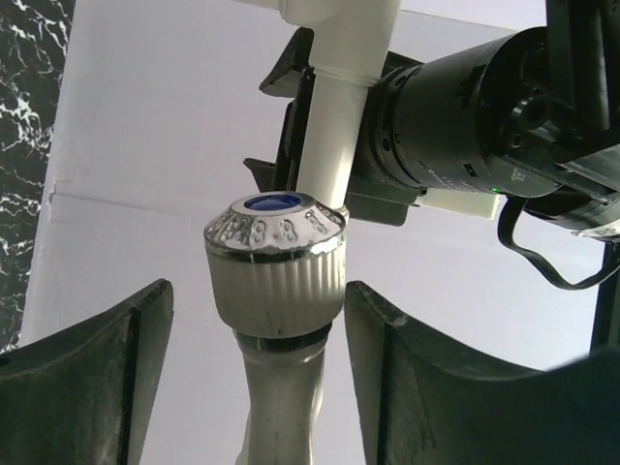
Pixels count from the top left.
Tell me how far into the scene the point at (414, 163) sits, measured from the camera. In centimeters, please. 18.1
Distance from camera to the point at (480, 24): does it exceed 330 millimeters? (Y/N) Y.
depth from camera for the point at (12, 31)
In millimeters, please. 504
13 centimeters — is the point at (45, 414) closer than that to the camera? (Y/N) Y.
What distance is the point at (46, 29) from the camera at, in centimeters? 57.7
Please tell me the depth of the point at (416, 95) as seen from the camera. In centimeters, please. 17.1
